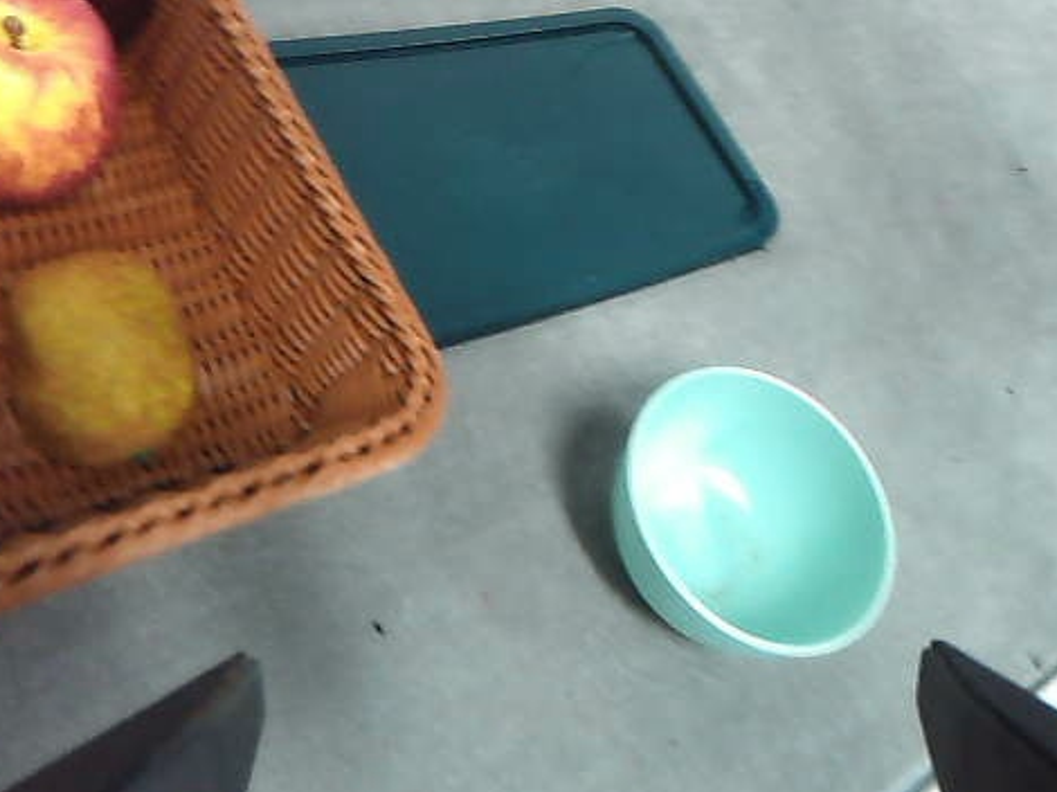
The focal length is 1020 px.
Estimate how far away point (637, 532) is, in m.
0.375
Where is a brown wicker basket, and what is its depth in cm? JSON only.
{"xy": [297, 250], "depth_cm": 37.7}
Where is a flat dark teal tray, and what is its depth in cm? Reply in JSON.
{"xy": [511, 160], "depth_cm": 49.6}
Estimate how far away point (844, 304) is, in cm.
55.8
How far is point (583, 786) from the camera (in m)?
0.376
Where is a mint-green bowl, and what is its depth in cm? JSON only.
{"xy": [759, 511], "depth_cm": 45.7}
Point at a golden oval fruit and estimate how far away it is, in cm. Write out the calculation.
Location: (100, 358)
Edge pixels: (68, 256), (129, 459)
Size in pixels = sqrt((129 - 68)**2 + (459 - 256)**2) = 212 px
Actual size ~ 6.6 cm
Depth = focal length * actual size / size in pixels = 1020 * 6.6 / 212 = 31.8 cm
